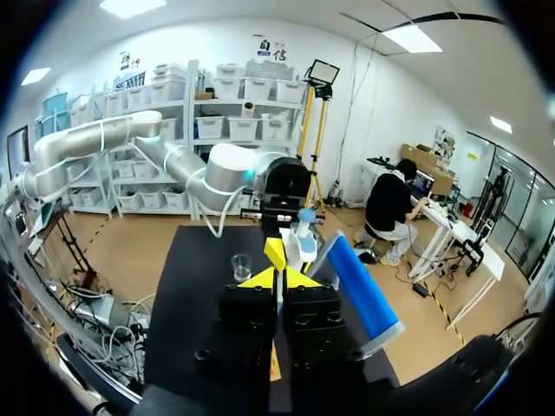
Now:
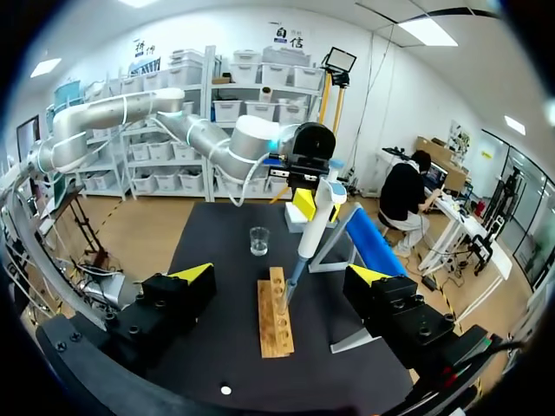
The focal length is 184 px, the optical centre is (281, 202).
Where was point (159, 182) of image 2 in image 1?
[144, 200]
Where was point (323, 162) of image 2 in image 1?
[299, 200]
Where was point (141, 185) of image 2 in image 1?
[127, 202]
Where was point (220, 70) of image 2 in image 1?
[203, 85]
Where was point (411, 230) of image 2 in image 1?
[399, 240]
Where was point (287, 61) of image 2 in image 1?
[270, 74]
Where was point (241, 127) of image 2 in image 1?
[215, 159]
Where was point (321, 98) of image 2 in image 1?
[304, 111]
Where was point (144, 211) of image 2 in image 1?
[130, 229]
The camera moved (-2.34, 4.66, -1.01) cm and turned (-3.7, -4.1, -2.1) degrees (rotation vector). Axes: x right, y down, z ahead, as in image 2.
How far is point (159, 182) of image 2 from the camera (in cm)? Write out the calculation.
Same point in image 1: (144, 200)
Lens distortion: too large to triangulate
Depth by eye: about 192.3 cm
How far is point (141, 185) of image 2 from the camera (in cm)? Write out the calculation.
Same point in image 1: (127, 202)
Lens distortion: too large to triangulate
Depth by eye: about 183.4 cm
